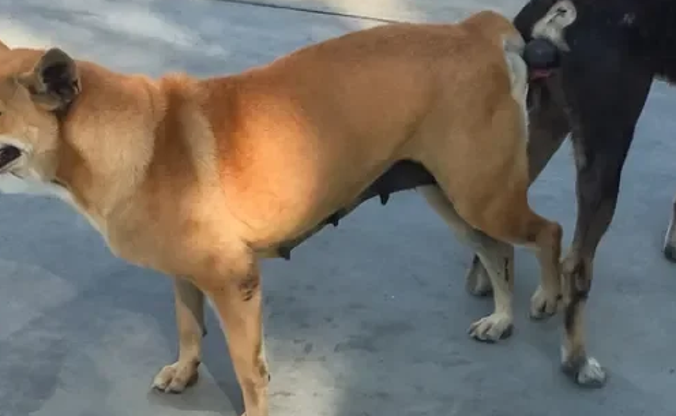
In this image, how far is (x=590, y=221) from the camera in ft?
10.4

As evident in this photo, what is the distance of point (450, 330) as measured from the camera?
11.3 feet

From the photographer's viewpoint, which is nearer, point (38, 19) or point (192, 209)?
point (192, 209)

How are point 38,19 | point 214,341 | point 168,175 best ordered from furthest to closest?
1. point 38,19
2. point 214,341
3. point 168,175

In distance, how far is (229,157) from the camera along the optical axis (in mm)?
2808

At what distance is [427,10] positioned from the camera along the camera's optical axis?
5.52m

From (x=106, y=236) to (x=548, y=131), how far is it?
4.22 feet

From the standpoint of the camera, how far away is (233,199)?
281 centimetres

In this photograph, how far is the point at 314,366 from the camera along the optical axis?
3.28m

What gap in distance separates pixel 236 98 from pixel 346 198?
1.32 ft

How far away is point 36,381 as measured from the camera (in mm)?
3207

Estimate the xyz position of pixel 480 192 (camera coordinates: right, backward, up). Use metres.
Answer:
(0.38, -3.03, 0.04)

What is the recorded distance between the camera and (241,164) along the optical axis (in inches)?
111

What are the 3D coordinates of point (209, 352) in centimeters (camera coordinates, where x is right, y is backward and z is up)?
(-38, -338, -43)

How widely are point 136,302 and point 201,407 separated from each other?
549mm

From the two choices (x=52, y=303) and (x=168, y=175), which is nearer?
(x=168, y=175)

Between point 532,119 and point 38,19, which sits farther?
point 38,19

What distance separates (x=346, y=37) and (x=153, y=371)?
3.63 feet

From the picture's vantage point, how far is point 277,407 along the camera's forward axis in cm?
314

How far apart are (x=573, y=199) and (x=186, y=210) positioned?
1.79 meters

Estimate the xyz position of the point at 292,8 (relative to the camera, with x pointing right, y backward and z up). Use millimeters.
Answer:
(-223, -5534, 972)

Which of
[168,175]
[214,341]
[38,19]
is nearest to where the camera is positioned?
[168,175]

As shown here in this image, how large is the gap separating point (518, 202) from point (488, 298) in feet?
1.81
